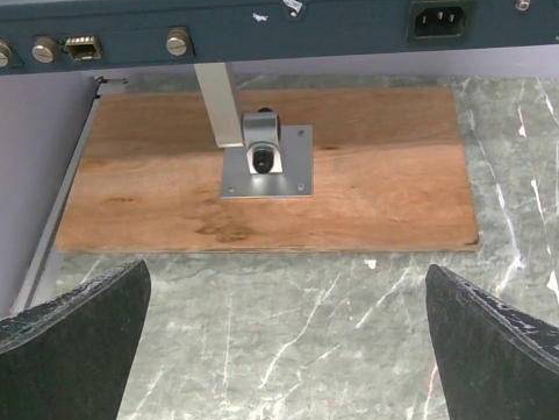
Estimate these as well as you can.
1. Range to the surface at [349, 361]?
0.454 meters.
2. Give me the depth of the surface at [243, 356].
0.467 meters.
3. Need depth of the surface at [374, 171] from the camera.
0.549 meters.
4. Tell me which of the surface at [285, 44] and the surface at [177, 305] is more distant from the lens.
The surface at [177, 305].
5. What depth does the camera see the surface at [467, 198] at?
0.520 meters.
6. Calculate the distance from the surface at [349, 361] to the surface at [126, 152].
0.347 meters.
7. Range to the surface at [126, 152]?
0.596 meters.
